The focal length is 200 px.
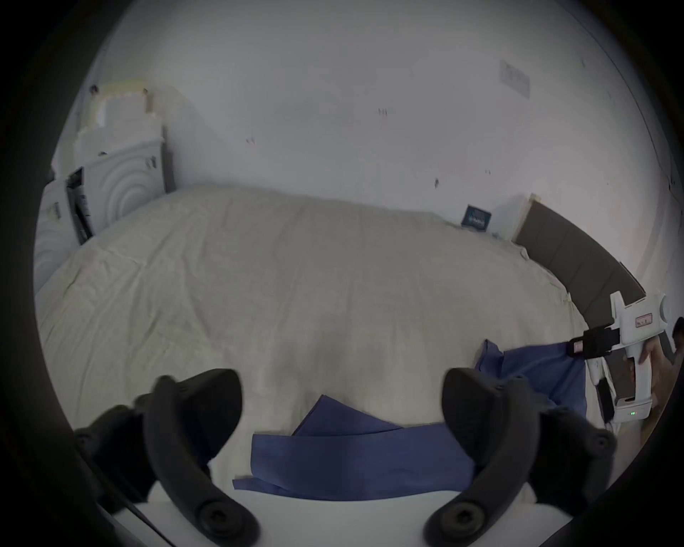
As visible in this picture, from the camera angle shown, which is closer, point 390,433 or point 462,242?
point 390,433

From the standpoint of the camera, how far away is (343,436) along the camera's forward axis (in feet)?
0.628

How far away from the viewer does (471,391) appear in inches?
2.48

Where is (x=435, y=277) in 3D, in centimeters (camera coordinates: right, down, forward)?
(23.5, 0.9, 47.8)

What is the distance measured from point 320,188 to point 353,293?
752 mm

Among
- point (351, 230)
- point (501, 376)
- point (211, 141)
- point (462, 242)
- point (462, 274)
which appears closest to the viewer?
point (501, 376)

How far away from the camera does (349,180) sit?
3.036ft

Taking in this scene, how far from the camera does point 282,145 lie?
83.9 cm

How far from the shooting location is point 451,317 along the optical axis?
14.73 inches

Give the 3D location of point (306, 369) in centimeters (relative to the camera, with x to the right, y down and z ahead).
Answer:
(-5.0, 13.2, 25.6)

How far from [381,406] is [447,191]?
102.3 centimetres

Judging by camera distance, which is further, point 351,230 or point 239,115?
point 239,115

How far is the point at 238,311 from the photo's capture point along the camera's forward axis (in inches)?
12.18

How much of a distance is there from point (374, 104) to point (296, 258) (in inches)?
31.93

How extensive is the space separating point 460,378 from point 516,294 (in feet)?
2.025

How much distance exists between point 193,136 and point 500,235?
1.944m

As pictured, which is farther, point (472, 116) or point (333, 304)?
point (472, 116)

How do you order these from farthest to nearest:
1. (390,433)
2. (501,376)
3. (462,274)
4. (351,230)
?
(351,230) > (462,274) > (501,376) > (390,433)

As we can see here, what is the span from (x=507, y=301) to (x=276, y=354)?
1.914 ft

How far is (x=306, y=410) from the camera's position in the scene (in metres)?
0.213

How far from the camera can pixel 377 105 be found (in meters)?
0.697

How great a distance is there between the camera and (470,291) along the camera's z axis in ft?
1.479

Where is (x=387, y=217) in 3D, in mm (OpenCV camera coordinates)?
(180, -231, 783)
